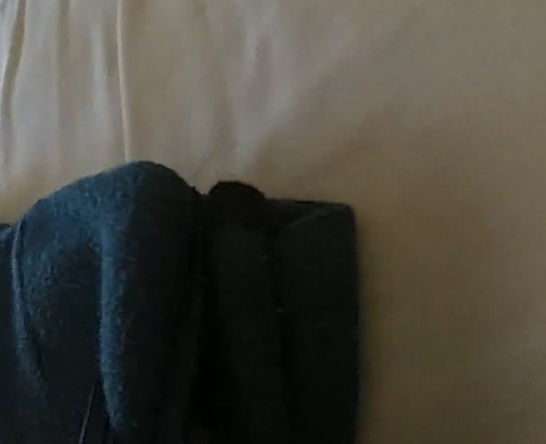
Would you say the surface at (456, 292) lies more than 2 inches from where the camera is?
Yes

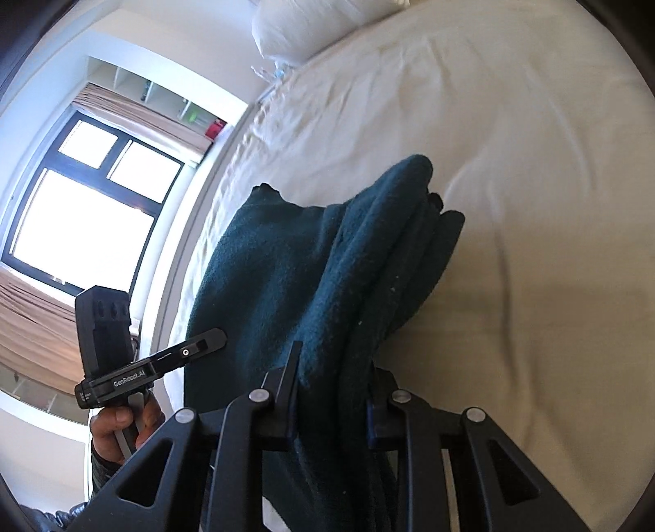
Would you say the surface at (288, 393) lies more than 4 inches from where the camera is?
No

